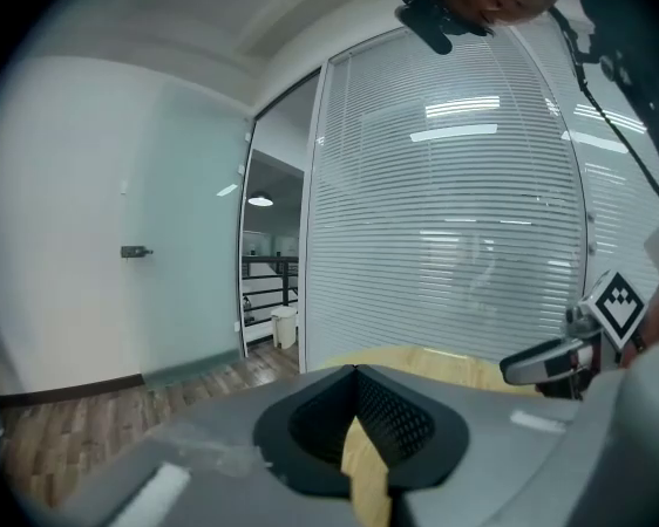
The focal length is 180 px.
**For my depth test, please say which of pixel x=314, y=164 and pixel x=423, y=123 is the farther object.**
pixel x=314, y=164

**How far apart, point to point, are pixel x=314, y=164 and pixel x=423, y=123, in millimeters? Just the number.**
541

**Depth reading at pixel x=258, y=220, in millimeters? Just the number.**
1968

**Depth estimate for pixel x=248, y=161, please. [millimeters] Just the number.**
1432

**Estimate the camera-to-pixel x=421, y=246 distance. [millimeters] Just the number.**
564

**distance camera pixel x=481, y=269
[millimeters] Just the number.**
440

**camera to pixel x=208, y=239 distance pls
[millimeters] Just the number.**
1264

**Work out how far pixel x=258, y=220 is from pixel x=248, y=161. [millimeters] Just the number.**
693

